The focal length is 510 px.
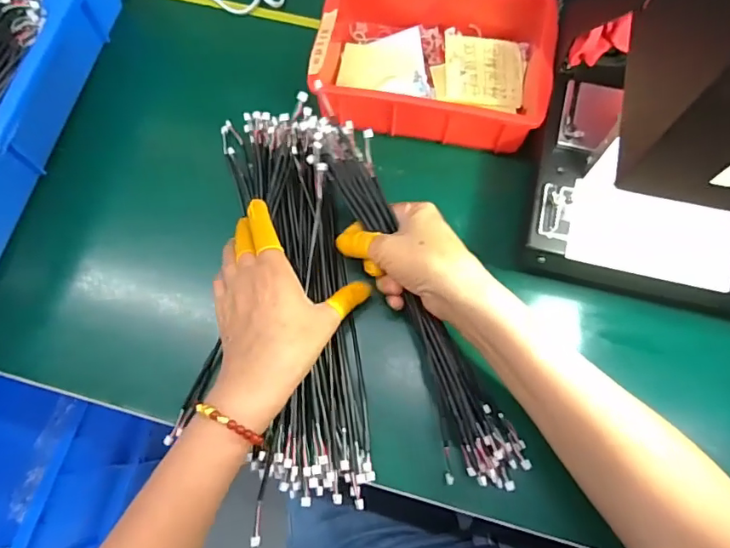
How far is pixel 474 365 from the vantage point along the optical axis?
38.9 cm

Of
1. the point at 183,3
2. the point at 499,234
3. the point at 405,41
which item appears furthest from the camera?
the point at 183,3

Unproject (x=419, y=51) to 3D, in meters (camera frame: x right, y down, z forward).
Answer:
(0.051, -0.208, 0.474)

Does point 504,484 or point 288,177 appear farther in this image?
point 288,177

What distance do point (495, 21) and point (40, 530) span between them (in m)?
0.825

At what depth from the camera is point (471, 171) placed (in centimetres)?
45.2

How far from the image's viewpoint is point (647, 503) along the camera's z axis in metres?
0.294

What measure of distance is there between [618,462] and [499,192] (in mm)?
230

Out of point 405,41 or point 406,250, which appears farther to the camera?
point 405,41

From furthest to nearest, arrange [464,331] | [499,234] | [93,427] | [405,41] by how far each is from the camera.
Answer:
[93,427]
[405,41]
[499,234]
[464,331]

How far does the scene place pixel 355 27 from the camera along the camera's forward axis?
49.5 centimetres

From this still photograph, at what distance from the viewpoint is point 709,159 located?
0.620ft

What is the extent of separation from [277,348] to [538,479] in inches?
8.34

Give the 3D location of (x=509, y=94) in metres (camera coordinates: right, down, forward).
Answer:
(0.129, -0.160, 0.452)

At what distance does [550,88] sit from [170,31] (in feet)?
1.287

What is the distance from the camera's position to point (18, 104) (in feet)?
1.353

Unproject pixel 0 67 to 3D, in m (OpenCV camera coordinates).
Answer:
(-0.311, -0.176, 0.433)

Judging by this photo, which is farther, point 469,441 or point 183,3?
point 183,3

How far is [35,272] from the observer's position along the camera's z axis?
1.599 ft

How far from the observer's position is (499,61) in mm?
465

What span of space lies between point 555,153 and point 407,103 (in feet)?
0.411

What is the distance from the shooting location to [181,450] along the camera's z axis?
1.059 ft

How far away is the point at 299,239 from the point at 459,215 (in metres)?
0.140
